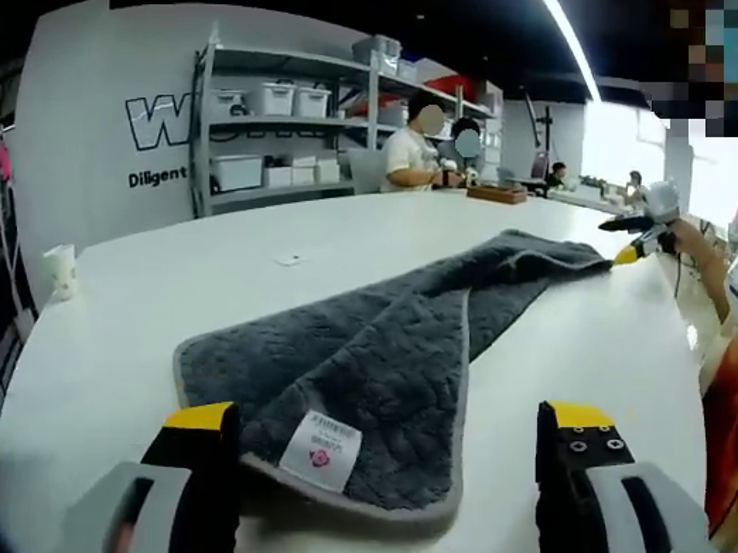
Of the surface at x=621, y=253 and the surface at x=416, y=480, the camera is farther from the surface at x=621, y=253.
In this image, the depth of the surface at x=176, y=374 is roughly 206 millimetres.
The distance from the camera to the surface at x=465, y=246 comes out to 574 millimetres.
